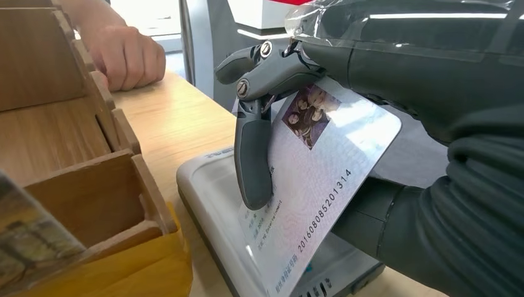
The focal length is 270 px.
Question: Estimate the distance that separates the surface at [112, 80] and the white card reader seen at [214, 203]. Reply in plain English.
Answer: Between the surface at [112, 80] and the white card reader seen at [214, 203], the distance is 274 millimeters.

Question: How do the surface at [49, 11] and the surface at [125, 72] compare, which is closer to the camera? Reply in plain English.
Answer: When the surface at [49, 11] and the surface at [125, 72] are compared by distance to the camera, the closer is the surface at [49, 11].

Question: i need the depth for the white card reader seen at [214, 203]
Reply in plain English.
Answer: The scene depth at the white card reader seen at [214, 203] is 153 millimeters.

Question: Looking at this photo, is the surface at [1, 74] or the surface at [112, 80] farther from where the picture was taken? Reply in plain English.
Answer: Of the surface at [1, 74] and the surface at [112, 80], the more distant from the viewpoint is the surface at [112, 80].

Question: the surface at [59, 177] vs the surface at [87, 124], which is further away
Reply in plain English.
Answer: Of the surface at [59, 177] and the surface at [87, 124], the one farther from the camera is the surface at [87, 124].

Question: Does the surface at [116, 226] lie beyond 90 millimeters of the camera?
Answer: Yes

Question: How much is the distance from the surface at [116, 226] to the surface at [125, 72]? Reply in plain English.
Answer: The distance separating the surface at [116, 226] and the surface at [125, 72] is roughly 283 millimeters.

